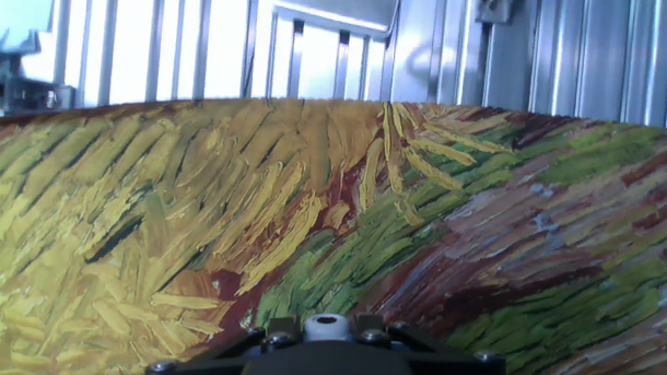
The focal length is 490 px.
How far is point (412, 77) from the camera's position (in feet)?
1.383

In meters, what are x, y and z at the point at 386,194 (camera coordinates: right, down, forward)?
(0.046, 0.006, 0.423)

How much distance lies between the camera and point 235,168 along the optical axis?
421 millimetres

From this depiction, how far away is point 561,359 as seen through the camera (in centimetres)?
42.6

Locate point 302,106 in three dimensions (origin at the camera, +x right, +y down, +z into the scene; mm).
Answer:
(-27, -69, 420)

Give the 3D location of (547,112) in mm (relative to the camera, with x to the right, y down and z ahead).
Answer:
(182, -64, 421)

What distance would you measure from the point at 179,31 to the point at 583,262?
15.61 inches

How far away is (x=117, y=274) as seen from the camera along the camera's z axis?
42.3cm

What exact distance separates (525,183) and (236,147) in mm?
247

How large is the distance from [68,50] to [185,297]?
23.3 cm

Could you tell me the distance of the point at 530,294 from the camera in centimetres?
42.4

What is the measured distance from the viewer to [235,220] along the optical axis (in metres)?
0.425

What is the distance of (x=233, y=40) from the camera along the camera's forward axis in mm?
422

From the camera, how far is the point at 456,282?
1.394 feet

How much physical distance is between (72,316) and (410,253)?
0.961 ft

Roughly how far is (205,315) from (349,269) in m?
0.131

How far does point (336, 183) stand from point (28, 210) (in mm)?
260

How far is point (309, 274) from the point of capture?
427 millimetres
